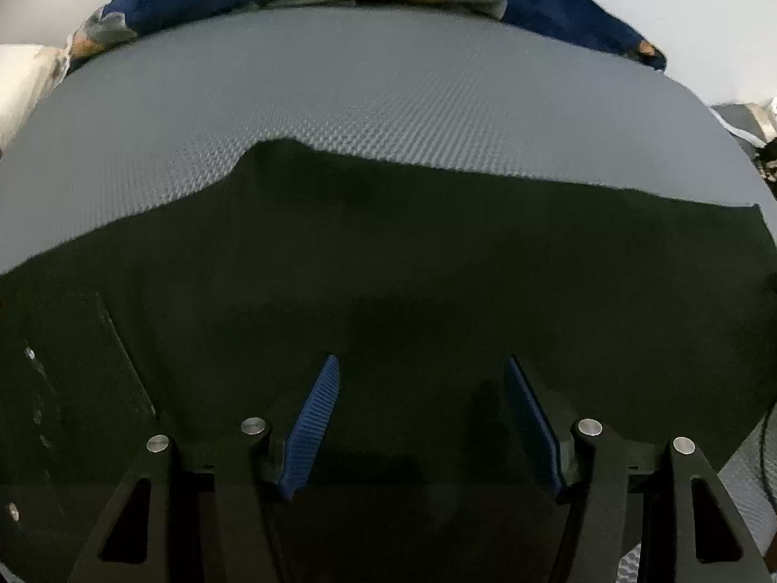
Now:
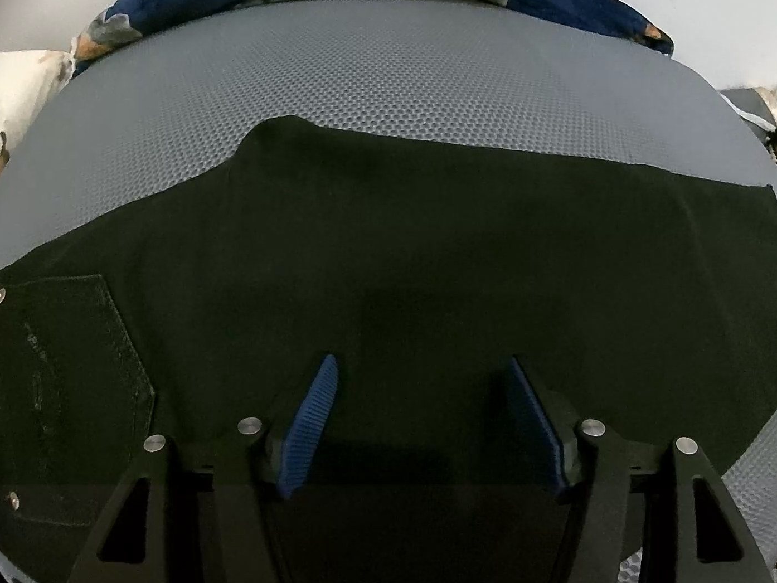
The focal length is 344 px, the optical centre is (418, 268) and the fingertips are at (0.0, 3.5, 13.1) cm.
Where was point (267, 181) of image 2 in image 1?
[264, 199]
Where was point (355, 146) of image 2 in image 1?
[350, 168]
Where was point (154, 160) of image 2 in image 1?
[150, 173]
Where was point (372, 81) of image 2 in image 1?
[368, 98]
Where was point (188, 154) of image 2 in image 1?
[184, 169]
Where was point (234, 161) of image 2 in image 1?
[231, 179]
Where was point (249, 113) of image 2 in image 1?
[244, 128]
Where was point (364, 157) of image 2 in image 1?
[359, 179]
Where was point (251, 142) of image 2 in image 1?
[247, 162]
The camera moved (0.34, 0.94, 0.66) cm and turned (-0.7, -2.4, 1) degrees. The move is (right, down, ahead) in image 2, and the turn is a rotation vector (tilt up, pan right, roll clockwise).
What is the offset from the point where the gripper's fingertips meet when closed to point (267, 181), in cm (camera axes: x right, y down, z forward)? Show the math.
Same point in image 1: (264, 199)
Lens distortion: too large to triangulate
Depth ≈ 14.6 cm
Right of the camera ≈ -7.1 cm
Down from the camera ≈ -4.1 cm
Offset = (right, down, depth) − fingertips = (-7.1, -4.1, 14.6) − (0.0, 3.5, 13.1) = (-7.1, -7.6, 1.5) cm
Between the fingers? no
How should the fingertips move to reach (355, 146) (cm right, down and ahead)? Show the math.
Same point in image 1: (350, 168)
Lens distortion: too large to triangulate
Depth ≈ 16.1 cm
Right of the camera ≈ -3.1 cm
Down from the camera ≈ -6.0 cm
Offset = (right, down, depth) − fingertips = (-3.1, -6.0, 16.1) − (0.0, 3.5, 13.1) = (-3.1, -9.5, 3.0) cm
Between the fingers? no
